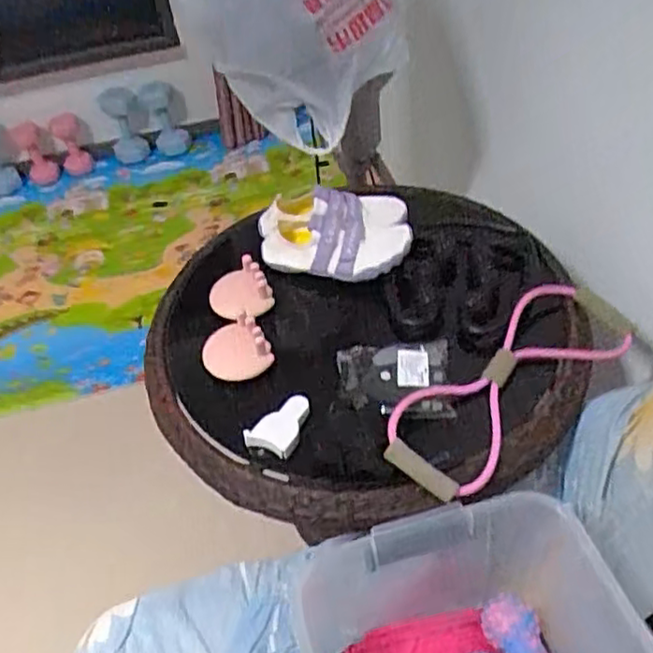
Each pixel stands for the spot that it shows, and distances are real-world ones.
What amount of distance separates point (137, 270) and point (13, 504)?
27.43 inches

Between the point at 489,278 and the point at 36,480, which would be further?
the point at 36,480

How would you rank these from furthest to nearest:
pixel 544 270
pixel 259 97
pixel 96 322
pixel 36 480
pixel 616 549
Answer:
pixel 96 322, pixel 36 480, pixel 259 97, pixel 544 270, pixel 616 549

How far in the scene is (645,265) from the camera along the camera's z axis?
6.434 feet

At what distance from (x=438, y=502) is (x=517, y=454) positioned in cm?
11.5

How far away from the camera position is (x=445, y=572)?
885 mm

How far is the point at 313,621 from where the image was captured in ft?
2.98

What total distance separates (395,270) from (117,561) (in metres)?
1.11

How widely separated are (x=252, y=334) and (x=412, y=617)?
430 mm

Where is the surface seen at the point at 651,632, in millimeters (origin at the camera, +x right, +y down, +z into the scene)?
(362, 341, 749)

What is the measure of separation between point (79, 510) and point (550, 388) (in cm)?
123.0

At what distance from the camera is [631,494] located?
2.553 feet

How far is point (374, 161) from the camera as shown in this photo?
1363 millimetres

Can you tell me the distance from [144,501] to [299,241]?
0.92m

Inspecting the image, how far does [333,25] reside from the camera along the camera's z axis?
1.06 m

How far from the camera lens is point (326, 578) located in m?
0.93

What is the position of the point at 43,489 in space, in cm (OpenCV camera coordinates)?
(-68.3, 39.4, 162.4)

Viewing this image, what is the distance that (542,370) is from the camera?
0.87 metres

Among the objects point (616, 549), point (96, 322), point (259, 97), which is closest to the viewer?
point (616, 549)

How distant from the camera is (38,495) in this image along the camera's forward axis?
1.62 meters

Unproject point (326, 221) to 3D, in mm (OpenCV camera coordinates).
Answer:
(1, -155, 995)

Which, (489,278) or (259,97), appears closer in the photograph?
(489,278)

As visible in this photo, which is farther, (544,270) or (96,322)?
(96,322)
